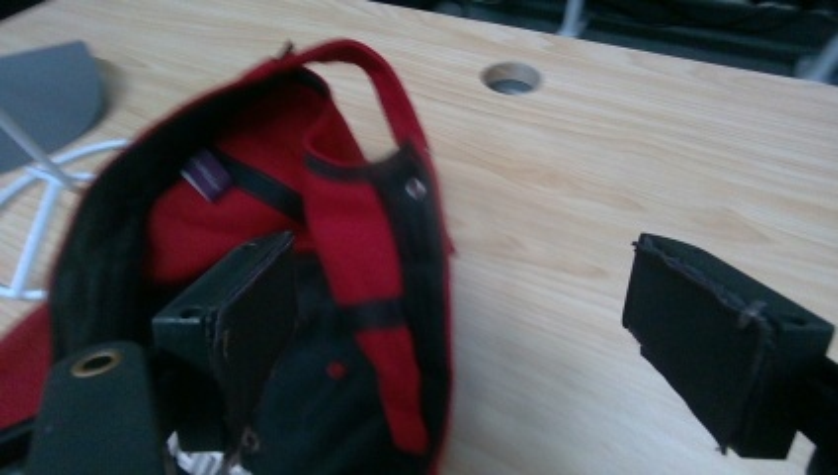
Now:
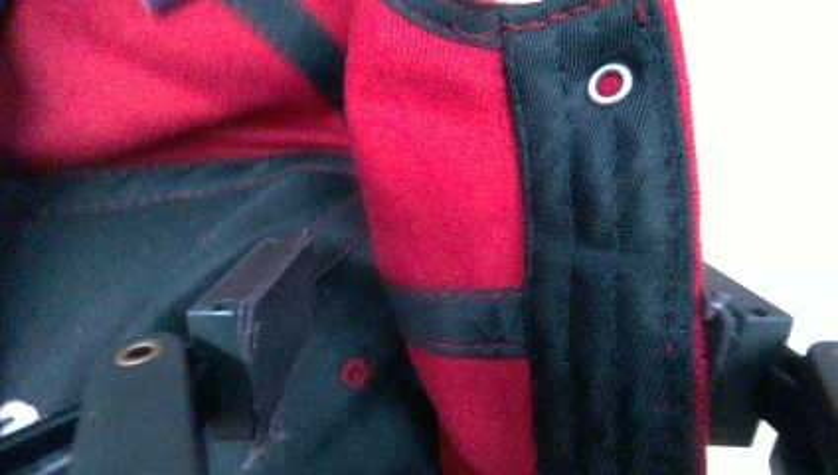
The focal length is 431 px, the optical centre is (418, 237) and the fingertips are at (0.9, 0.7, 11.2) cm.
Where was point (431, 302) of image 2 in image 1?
[360, 309]
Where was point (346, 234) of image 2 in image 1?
[321, 289]
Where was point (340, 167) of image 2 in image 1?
[313, 259]
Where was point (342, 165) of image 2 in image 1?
[314, 258]
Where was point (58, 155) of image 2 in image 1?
[171, 277]
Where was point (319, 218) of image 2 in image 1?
[305, 284]
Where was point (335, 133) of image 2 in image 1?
[307, 241]
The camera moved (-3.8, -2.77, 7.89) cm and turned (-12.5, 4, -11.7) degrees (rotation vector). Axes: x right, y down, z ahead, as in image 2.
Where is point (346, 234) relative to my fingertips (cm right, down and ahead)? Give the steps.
Same point in image 1: (321, 289)
Lens distortion: small
Corrected for the turn = (321, 289) rotated by (12.5, -4, 11.7) degrees = (290, 171)
Shift in y = 171 - 234 = -63 px
Pixels from centre = 171 - 237 = -66 px
Depth = (focal length * move down - pixels from centre * move ahead) / shift = (431 * (-2.77) - (-66) * 7.89) / (-63) = (-1193.87 - (-520.74)) / (-63) = -673.13 / (-63) = 10.7 cm
Right of the camera = (x - centre x) * depth / focal length = (346 - 418) * 10.7 / 431 = -1.8 cm
Down from the camera = (y - centre y) * depth / focal length = (234 - 237) * 10.7 / 431 = -0.1 cm
Offset = (right, down, depth) - fingertips = (-1.8, -0.1, 10.7) - (0.9, 0.7, 11.2) = (-2.7, -0.8, -0.5) cm
Would closing now pinch that exact spot? maybe
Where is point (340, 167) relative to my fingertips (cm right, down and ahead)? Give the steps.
Same point in image 1: (313, 259)
Lens distortion: small
Corrected for the turn = (313, 259) rotated by (12.5, -4, 11.7) degrees = (286, 138)
Shift in x = 286 - 340 = -54 px
Pixels from centre = 286 - 418 = -132 px
Depth = (focal length * move right - pixels from centre * move ahead) / shift = (431 * (-3.8) - (-132) * 7.89) / (-54) = (-1637.8 - (-1041.48)) / (-54) = -596.32 / (-54) = 11.0 cm
Right of the camera = (x - centre x) * depth / focal length = (340 - 418) * 11.0 / 431 = -2.0 cm
Down from the camera = (y - centre y) * depth / focal length = (167 - 237) * 11.0 / 431 = -1.8 cm
Offset = (right, down, depth) - fingertips = (-2.0, -1.8, 11.0) - (0.9, 0.7, 11.2) = (-2.9, -2.5, -0.2) cm
Would closing now pinch that exact spot? no
